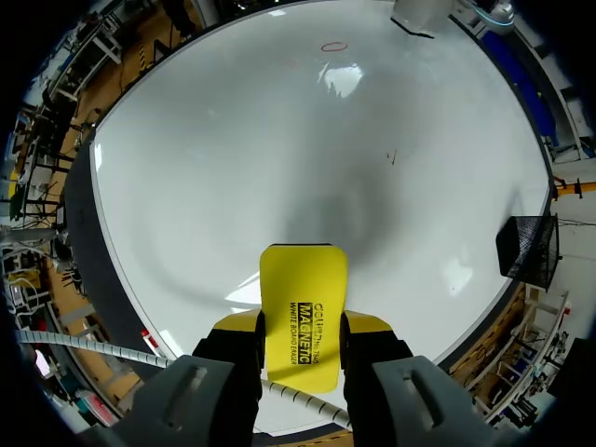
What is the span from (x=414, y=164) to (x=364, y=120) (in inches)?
2.64

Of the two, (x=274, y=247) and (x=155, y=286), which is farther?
(x=155, y=286)

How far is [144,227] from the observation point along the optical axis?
6.52 inches

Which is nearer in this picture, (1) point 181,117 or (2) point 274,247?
(2) point 274,247

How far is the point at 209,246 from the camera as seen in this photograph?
16.7cm

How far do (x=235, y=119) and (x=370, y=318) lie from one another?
201 millimetres

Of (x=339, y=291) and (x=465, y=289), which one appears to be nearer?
(x=339, y=291)

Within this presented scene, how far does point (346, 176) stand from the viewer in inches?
6.60

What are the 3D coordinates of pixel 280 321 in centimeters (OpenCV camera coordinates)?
(-1.3, 5.5, 10.5)

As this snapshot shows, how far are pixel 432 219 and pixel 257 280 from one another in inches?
7.19

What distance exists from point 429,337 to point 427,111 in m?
0.272

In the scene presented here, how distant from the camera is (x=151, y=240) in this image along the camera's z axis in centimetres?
16.6

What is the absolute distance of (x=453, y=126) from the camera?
0.168 metres

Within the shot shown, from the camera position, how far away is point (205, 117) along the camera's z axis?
16.4cm

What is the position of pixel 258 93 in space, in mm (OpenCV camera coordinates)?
(-46, -138, 164)

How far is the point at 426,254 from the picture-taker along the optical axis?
0.171 metres

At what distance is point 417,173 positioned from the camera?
0.554 ft

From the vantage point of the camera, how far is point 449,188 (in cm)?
17.0

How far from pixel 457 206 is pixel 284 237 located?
0.636 feet

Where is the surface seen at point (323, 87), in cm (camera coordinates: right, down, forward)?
(2.1, -14.6, 16.5)

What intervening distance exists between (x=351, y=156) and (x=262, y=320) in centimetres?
15.1
